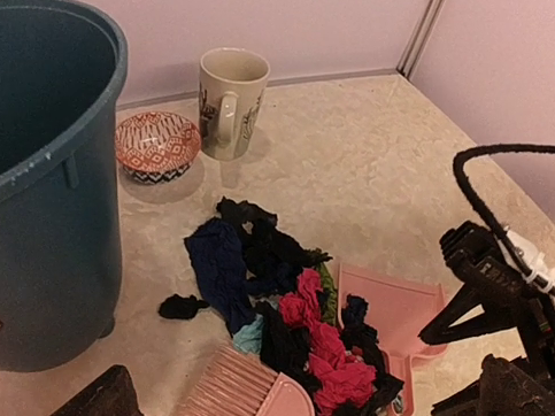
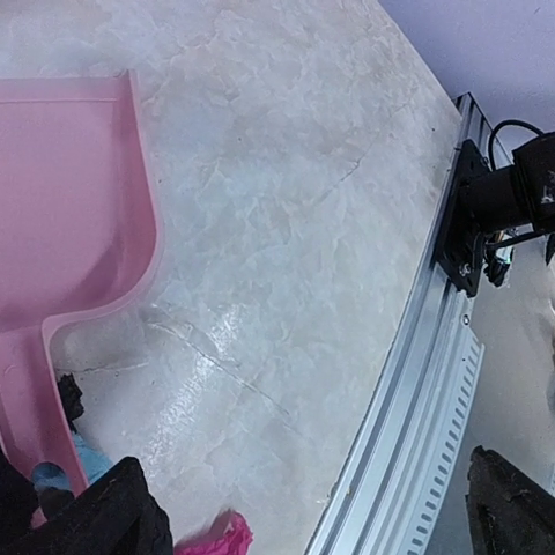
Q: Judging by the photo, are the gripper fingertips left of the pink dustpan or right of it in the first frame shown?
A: left
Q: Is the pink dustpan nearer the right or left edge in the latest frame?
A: left
